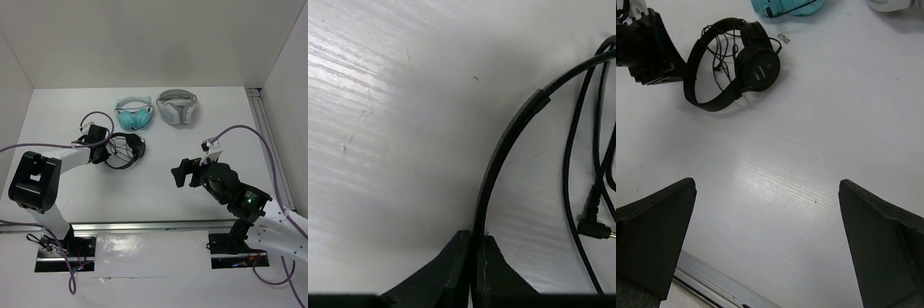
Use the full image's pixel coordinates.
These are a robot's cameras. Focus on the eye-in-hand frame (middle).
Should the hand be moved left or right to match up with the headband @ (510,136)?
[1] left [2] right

[2] right

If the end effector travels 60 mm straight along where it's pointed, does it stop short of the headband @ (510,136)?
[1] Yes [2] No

[2] No

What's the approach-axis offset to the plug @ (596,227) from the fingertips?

7 mm

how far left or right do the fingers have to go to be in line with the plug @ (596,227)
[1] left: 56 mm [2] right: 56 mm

[2] right: 56 mm

